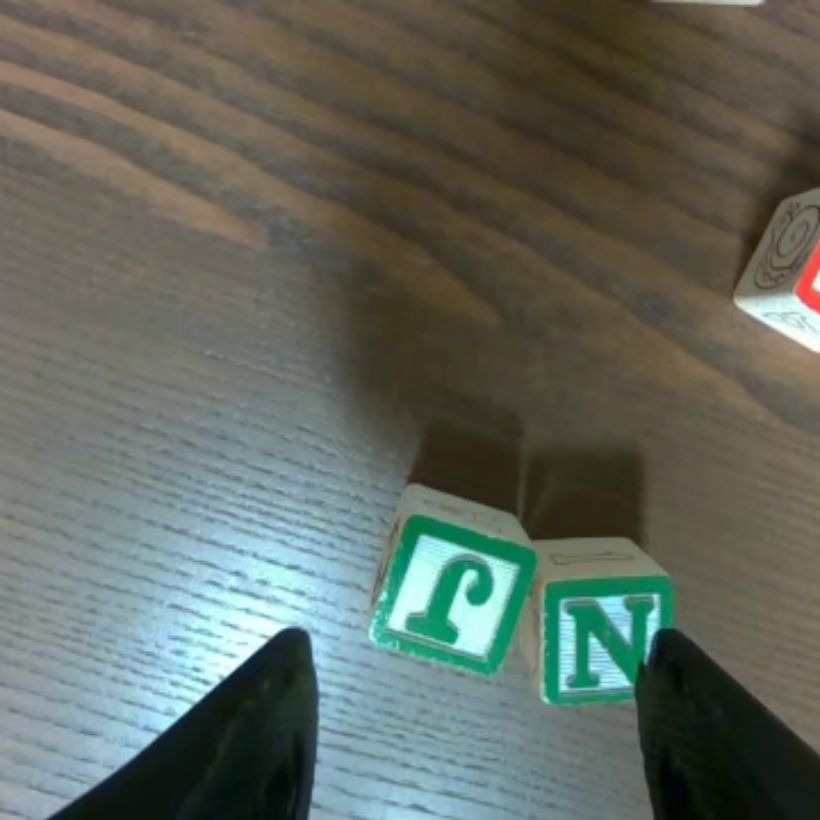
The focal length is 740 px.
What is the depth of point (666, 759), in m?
0.087
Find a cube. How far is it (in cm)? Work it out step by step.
Location: (454, 577)
Edges: (383, 560), (522, 604)
Size in the image = sqrt((522 - 383)^2 + (604 - 560)^2) = 146 px
Physical size: about 3.1 cm
Depth = focal length * physical size / size in the image = 740 * 3.1 / 146 = 15.7 cm
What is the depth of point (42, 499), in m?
0.176
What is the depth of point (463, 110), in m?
0.177
